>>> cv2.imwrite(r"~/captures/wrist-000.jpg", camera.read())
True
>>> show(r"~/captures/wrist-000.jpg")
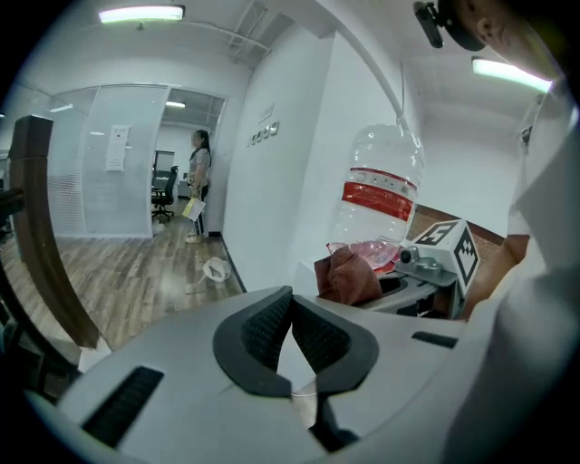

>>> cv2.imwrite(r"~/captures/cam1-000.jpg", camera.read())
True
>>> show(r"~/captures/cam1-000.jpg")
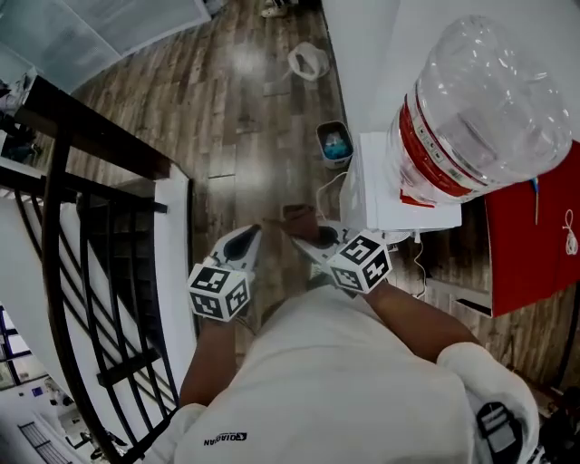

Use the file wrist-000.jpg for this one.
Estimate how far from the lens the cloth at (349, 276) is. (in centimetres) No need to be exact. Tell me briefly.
Approximately 12 centimetres.
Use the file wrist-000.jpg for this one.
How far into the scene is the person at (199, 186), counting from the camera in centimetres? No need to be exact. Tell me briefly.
About 166 centimetres from the camera.
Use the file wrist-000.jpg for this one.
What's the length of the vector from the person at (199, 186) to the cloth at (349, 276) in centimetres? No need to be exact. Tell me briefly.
212 centimetres
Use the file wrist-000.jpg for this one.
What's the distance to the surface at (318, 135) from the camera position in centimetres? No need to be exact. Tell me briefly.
51 centimetres.
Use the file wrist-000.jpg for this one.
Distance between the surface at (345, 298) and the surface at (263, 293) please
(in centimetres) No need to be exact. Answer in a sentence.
I'd say 8 centimetres.
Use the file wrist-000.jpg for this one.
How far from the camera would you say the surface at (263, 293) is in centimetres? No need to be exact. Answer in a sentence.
The surface at (263, 293) sits about 9 centimetres away.
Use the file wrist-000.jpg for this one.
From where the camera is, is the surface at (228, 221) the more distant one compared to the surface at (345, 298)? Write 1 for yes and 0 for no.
1
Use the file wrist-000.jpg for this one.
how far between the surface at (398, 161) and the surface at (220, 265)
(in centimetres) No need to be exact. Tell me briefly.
Just about 174 centimetres.
